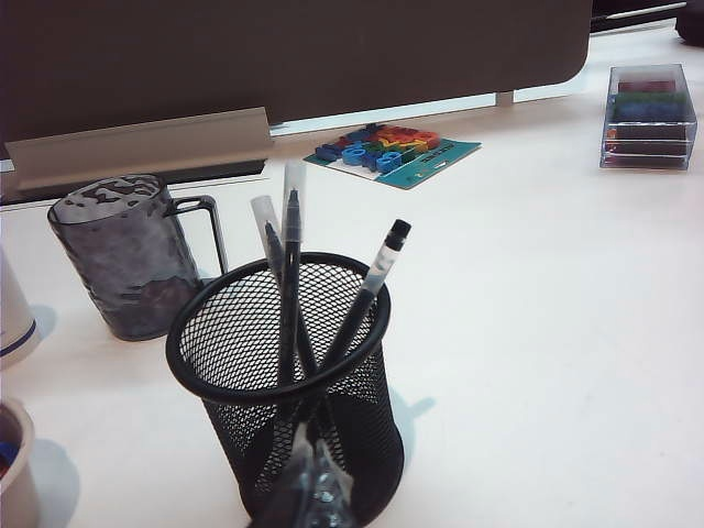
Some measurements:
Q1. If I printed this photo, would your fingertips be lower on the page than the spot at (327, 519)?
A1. no

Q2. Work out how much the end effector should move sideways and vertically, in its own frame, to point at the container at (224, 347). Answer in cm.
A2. left: 5.6 centimetres and down: 7.4 centimetres

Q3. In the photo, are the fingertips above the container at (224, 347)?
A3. no

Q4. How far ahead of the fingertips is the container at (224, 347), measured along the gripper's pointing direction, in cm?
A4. 11.5 centimetres

